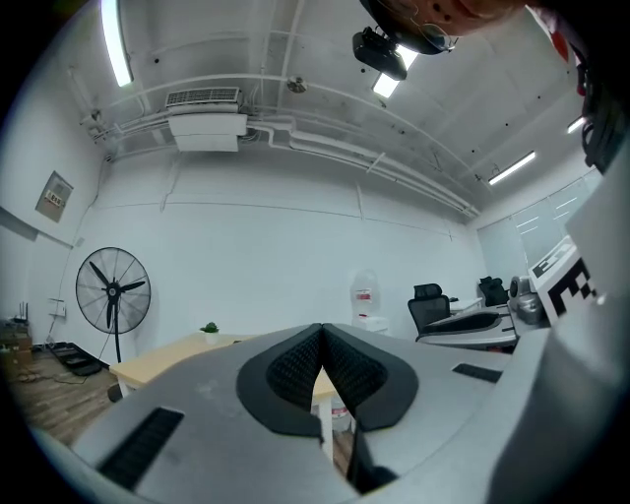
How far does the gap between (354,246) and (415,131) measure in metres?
2.54

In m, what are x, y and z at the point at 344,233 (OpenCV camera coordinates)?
(0.320, -0.221, 1.830)

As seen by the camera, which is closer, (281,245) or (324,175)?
(281,245)

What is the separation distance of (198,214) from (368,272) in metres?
1.96

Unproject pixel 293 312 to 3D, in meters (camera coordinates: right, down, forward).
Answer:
(-0.241, 0.601, 1.385)

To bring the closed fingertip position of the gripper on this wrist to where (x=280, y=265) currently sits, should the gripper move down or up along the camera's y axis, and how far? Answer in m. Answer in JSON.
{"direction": "down", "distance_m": 0.088}

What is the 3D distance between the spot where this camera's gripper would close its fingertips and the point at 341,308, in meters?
1.56

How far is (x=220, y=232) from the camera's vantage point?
1377 mm

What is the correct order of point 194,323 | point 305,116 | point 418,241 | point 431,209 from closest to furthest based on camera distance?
point 194,323 → point 305,116 → point 418,241 → point 431,209

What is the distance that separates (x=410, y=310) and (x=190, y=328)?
7.140ft

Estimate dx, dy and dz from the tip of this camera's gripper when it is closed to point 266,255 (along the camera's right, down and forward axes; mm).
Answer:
(-539, -12, 1354)

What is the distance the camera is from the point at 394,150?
220.2 cm

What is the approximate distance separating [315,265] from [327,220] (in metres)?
0.59

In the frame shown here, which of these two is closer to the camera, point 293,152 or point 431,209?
point 293,152

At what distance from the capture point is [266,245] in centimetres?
149.2

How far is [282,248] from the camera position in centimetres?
153.5

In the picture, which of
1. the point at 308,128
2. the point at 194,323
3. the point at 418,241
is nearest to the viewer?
the point at 194,323

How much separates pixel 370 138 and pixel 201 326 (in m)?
3.06

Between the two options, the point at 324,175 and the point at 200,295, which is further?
the point at 324,175

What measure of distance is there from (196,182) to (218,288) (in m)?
1.34

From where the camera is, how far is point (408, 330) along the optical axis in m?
1.72

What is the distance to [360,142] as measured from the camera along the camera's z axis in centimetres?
213.4

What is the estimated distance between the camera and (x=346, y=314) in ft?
5.04

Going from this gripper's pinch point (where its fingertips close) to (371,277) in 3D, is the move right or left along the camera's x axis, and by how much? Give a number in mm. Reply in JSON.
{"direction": "right", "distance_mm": 541}

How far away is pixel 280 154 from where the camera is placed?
75.71 inches

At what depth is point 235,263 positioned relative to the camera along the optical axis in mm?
1347

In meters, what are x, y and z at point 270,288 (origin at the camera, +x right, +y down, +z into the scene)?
(-0.469, 0.366, 1.382)
